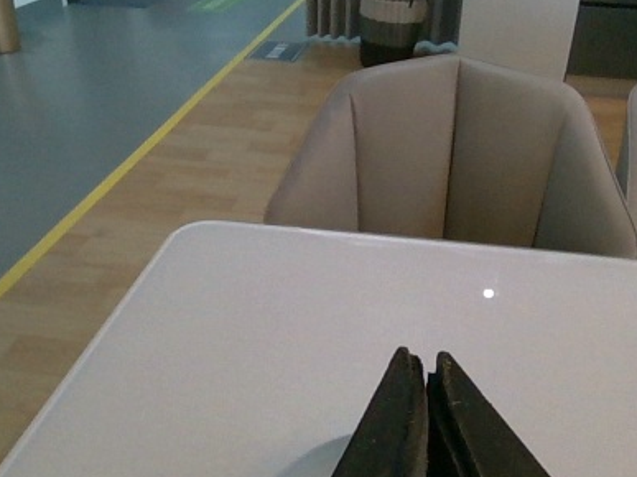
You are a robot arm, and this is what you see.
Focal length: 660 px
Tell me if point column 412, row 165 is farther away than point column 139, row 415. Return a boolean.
True
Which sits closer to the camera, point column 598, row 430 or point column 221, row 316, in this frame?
Closer: point column 598, row 430
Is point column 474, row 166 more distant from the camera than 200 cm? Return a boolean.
False
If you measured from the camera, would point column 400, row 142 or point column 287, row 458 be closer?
It looks like point column 287, row 458 is nearer.
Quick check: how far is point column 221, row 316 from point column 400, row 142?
Estimated: 34.5 cm.
